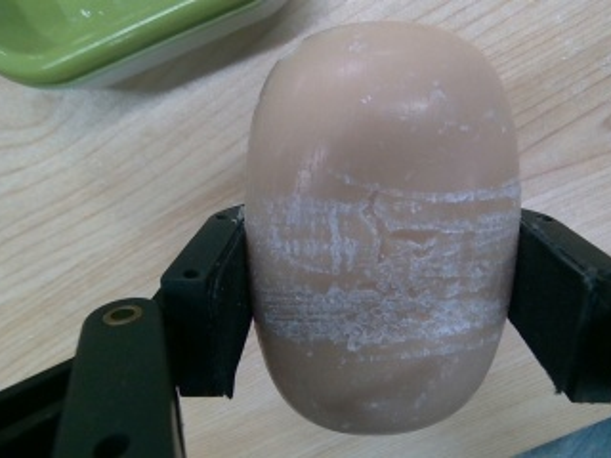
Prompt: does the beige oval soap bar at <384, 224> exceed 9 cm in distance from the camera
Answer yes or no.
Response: no

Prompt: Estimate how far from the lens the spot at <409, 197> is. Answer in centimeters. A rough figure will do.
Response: 7 cm

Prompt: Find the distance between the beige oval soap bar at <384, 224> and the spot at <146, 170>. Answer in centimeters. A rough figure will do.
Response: 11 cm

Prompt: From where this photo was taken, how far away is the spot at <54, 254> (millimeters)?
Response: 164 mm

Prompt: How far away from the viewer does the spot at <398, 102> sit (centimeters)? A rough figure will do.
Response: 6 cm

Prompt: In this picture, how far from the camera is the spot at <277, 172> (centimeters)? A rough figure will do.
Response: 7 cm

